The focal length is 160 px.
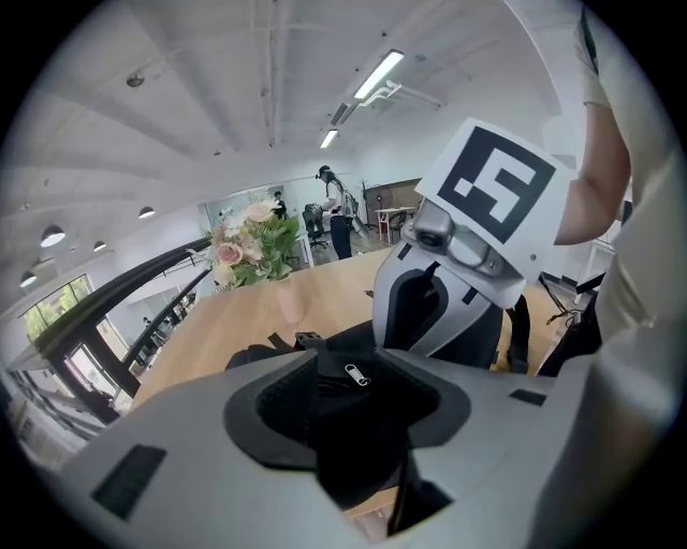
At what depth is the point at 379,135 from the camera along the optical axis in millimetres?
3538

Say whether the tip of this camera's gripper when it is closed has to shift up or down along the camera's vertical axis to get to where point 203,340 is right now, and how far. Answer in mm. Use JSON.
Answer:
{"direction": "down", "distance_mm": 150}

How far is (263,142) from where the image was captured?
378.5cm

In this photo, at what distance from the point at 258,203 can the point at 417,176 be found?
155.41 inches

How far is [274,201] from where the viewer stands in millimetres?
275

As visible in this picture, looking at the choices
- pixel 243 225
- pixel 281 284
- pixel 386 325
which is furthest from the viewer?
pixel 281 284

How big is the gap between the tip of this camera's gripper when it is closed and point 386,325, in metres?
0.044

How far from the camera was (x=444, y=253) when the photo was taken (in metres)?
0.107

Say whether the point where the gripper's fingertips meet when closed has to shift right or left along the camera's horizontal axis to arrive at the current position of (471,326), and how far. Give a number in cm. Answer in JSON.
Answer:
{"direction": "right", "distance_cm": 8.7}

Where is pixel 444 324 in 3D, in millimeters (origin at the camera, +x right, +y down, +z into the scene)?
(77, 39, 109)

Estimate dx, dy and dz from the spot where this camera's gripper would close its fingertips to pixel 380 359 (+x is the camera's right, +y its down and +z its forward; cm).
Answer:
(1.7, 0.5, -0.9)

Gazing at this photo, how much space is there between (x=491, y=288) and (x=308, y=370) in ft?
0.440

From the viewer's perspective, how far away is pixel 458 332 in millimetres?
102

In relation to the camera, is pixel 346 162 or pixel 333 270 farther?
pixel 346 162

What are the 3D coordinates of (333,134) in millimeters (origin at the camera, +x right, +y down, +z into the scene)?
(-267, -3510, 3349)

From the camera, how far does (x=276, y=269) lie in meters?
0.313

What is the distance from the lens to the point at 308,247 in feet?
6.827

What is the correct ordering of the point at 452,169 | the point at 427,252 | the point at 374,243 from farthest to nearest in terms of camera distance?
the point at 374,243, the point at 427,252, the point at 452,169

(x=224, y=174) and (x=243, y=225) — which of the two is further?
(x=224, y=174)

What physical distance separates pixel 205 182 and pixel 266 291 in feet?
18.989

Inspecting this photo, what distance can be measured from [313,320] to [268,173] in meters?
5.642

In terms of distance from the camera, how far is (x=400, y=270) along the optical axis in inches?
5.39

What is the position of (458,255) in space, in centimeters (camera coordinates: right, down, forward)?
(7.6, -1.2, 9.4)

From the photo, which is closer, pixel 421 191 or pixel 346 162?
pixel 421 191

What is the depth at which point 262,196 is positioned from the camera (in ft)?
0.906

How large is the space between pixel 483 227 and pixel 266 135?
5.617m

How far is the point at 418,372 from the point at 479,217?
90 mm
